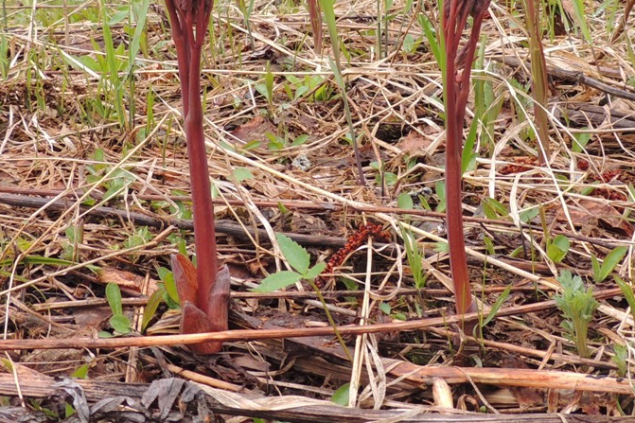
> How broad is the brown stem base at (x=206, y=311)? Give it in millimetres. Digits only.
26
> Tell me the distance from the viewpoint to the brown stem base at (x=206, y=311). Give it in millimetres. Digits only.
421
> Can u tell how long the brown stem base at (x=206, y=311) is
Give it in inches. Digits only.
2.0
